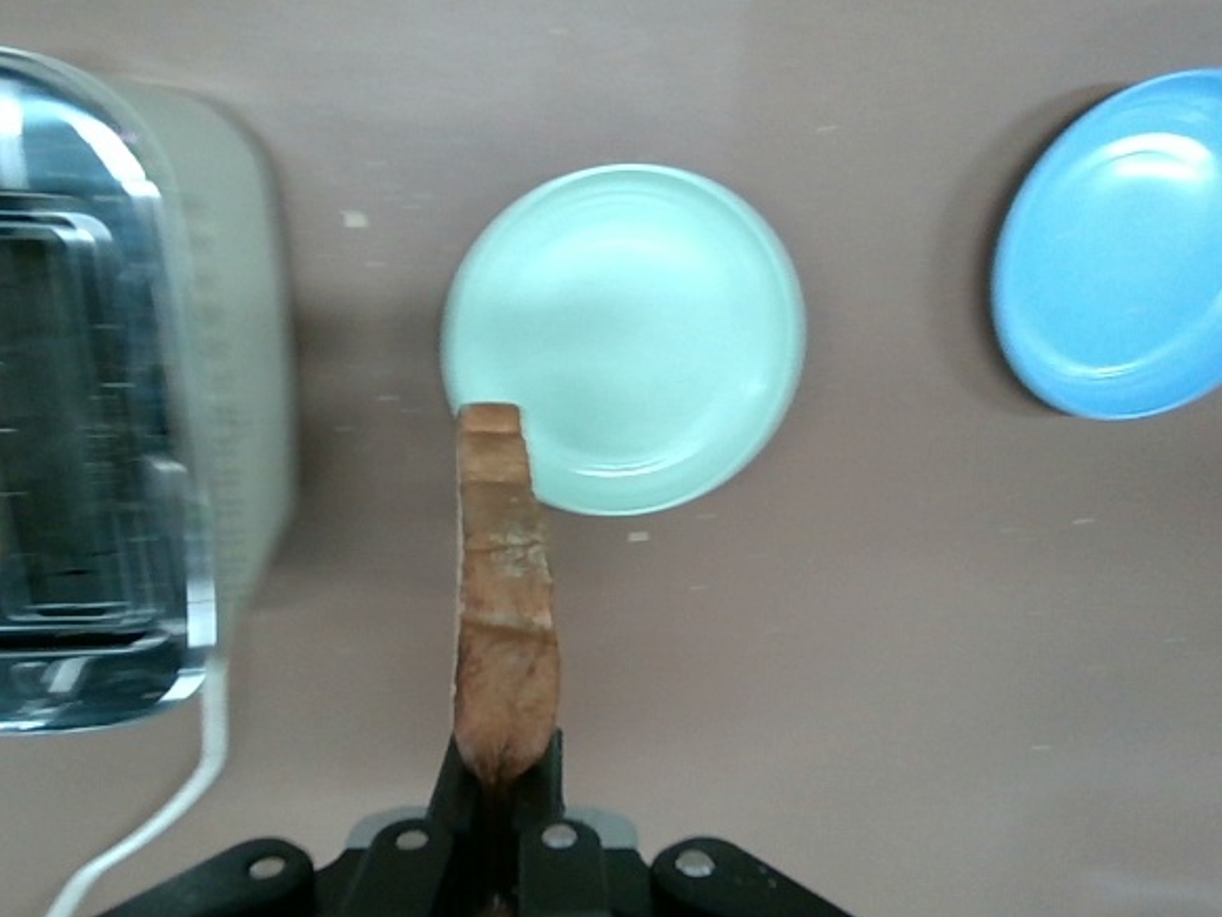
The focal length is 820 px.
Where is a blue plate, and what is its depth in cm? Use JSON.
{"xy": [1107, 272], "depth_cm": 48.8}
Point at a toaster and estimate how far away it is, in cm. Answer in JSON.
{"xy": [83, 404], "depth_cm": 28.3}
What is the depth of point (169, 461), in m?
0.292
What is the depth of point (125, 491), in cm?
29.4
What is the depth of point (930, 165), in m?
0.463
